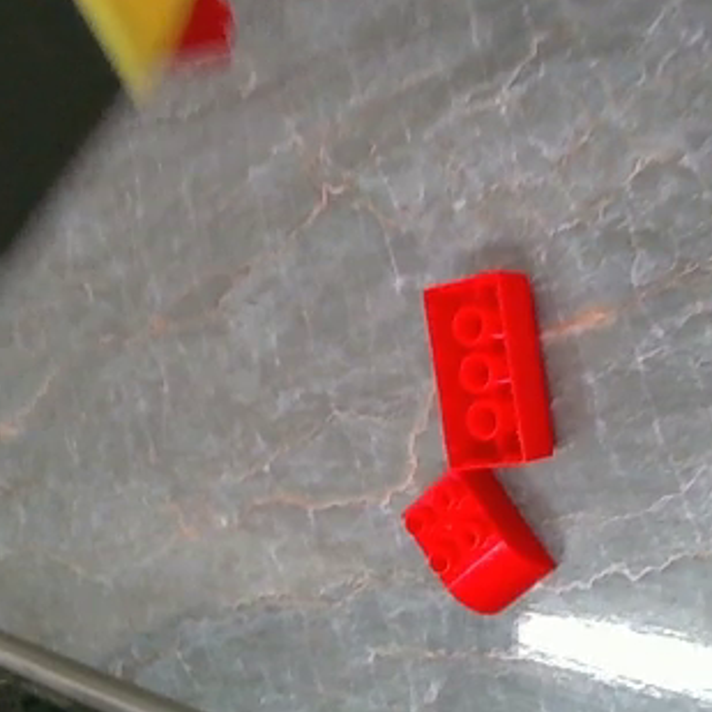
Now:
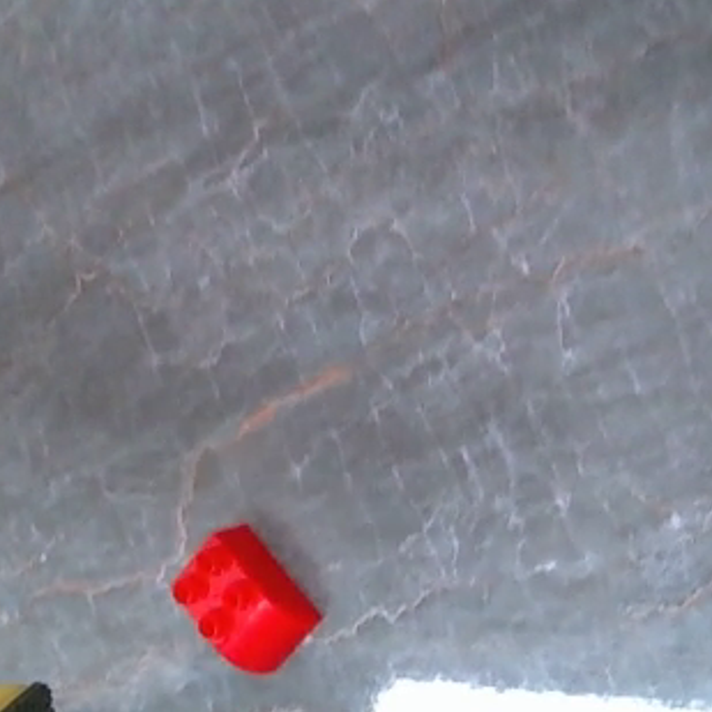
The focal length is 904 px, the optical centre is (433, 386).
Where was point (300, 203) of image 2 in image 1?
[577, 128]
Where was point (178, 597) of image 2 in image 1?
[405, 525]
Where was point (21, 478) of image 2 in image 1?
[251, 387]
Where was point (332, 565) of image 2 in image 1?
[573, 514]
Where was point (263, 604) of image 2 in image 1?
[498, 545]
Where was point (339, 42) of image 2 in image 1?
out of view
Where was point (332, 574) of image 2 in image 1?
[572, 524]
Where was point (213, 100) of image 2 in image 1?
[487, 9]
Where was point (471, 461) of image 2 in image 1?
out of view
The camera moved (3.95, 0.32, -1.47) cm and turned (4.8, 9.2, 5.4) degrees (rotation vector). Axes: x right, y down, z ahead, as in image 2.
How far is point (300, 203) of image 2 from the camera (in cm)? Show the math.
Same point in image 1: (577, 128)
Lens distortion: small
With the camera's turn undone = (577, 128) rotated by (-4.8, -9.2, -5.4) degrees = (409, 205)
Parallax in x = 409 - 300 = 109 px
Pixels from centre = 409 - 433 = -24 px
Depth = (focal length * move right - pixels from centre * move ahead) / parallax = (904 * 3.95 - (-24) * (-1.47)) / 109 = (3570.8 - 35.28) / 109 = 3535.52 / 109 = 32.4 cm
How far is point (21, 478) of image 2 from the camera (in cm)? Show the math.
Same point in image 1: (251, 387)
Lens distortion: small
With the camera's turn undone = (251, 387) rotated by (-4.8, -9.2, -5.4) degrees = (97, 490)
Parallax in x = 97 - 21 = 76 px
Pixels from centre = 97 - 433 = -336 px
Depth = (focal length * move right - pixels from centre * move ahead) / parallax = (904 * 3.95 - (-336) * (-1.47)) / 76 = (3570.8 - 493.92) / 76 = 3076.88 / 76 = 40.5 cm
